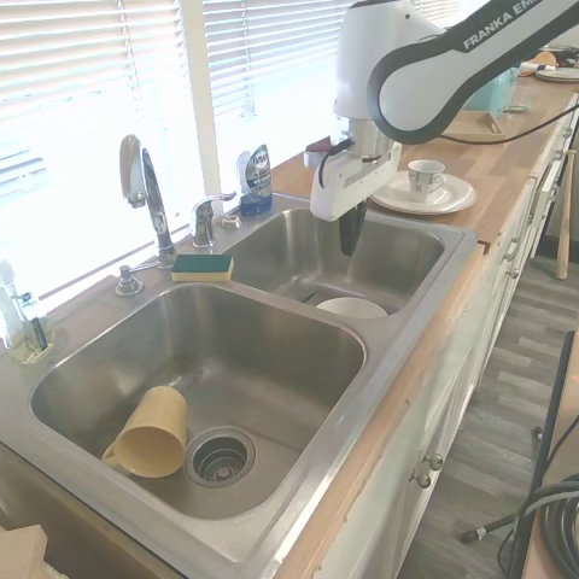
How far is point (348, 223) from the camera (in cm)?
71.7
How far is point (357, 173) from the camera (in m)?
0.653
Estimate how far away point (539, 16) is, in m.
0.422
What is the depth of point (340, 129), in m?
0.624
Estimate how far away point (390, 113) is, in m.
0.499
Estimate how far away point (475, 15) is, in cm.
44.1
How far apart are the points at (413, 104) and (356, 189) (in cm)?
19.0
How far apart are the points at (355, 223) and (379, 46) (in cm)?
24.6
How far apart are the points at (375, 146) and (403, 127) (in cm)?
12.4
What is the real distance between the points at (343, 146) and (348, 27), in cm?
13.7
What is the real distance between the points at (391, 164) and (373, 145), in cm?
11.9
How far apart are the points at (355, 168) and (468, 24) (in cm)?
22.4
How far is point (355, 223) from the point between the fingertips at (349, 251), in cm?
5.9
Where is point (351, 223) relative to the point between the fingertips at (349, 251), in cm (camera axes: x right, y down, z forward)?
-0.3, -3.8, -5.0
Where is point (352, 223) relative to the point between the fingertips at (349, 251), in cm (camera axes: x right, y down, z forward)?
-0.1, -3.7, -5.1
